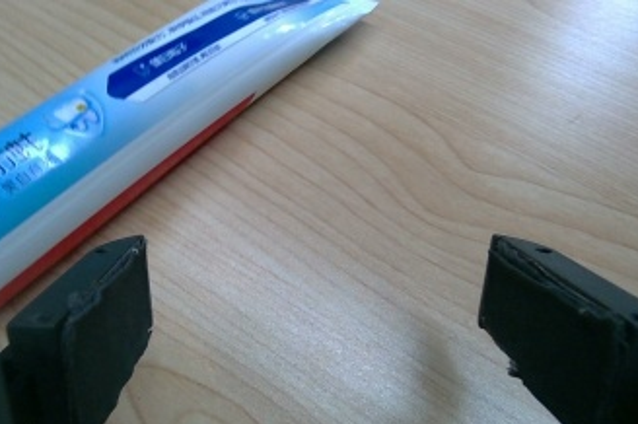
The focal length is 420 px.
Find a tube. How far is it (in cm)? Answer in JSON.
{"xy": [90, 146], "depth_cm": 11.9}
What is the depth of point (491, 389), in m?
0.11
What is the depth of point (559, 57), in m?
0.18
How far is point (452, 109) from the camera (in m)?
0.16
